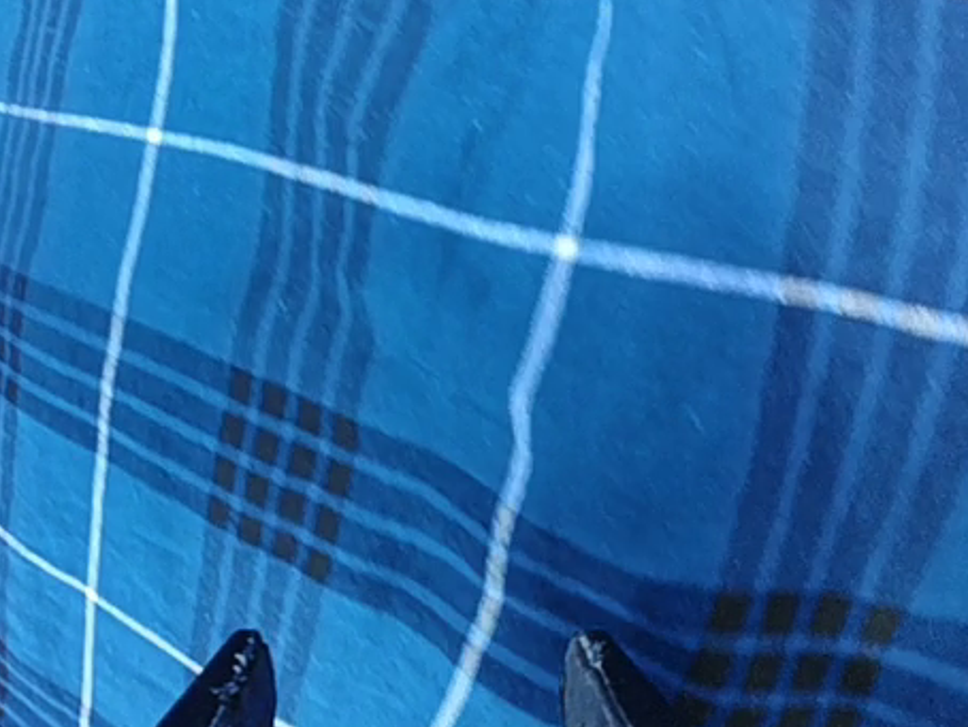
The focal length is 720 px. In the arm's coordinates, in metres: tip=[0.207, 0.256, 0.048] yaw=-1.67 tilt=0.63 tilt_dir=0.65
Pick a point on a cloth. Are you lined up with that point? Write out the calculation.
Cloth: pixel (412, 227)
Where the gripper would land if lowered straight down: (490, 602)
Error right in the picture ≈ -0.013 m
Error up in the picture ≈ 0.066 m
Picture right, in the arm's axes = (cos(yaw), sin(yaw)) = (cos(-1.67), sin(-1.67)) = (-0.099, -0.995)
Picture up, in the arm's axes = (-sin(yaw), cos(yaw)) = (0.995, -0.099)
Move = error right · picture right + error up · picture up = -0.013 · (-0.099, -0.995) + 0.066 · (0.995, -0.099) = (0.067, 0.006) m
New position = tip + move = (0.207, 0.256) + (0.067, 0.006) = (0.274, 0.262) m
Distance to move = √(0.067² + 0.006²) = 0.067 m
Lined up (within 0.02 m)? 0.067 ≥ 0.02, so no
